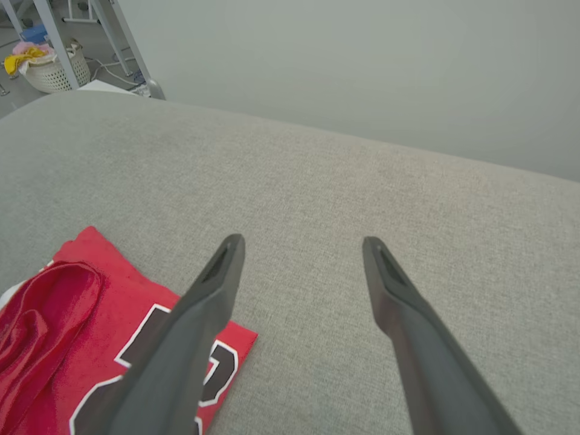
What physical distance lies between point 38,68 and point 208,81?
105.8 centimetres

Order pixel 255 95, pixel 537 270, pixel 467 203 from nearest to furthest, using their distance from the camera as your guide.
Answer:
pixel 537 270 → pixel 467 203 → pixel 255 95

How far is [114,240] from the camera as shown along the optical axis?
297 mm

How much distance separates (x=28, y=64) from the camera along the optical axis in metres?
1.213

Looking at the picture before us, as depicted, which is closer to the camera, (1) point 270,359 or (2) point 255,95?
(1) point 270,359

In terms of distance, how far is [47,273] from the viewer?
0.699 feet

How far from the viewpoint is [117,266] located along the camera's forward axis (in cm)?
26.0

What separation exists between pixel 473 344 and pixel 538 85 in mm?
426

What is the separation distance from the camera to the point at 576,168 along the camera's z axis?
48.1 centimetres

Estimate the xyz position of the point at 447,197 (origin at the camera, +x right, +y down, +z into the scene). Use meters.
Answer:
(0.167, -0.022, 0.312)

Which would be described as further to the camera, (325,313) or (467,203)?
(467,203)

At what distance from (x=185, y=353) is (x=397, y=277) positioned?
2.36 inches

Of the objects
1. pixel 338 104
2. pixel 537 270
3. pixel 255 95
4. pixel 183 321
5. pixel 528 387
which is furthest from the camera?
pixel 255 95

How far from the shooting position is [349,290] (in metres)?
0.246

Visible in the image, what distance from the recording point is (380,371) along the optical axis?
208 millimetres

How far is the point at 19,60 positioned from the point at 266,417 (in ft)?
5.749

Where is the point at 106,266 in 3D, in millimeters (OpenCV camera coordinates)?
(-160, 43, 257)

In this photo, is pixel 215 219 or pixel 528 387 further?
pixel 215 219

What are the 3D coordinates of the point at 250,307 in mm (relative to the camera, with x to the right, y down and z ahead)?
(-32, 73, 243)

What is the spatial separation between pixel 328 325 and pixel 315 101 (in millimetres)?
505

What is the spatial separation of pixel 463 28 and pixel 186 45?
0.552 m

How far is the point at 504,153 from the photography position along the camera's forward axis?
0.514 meters

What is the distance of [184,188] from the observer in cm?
33.5
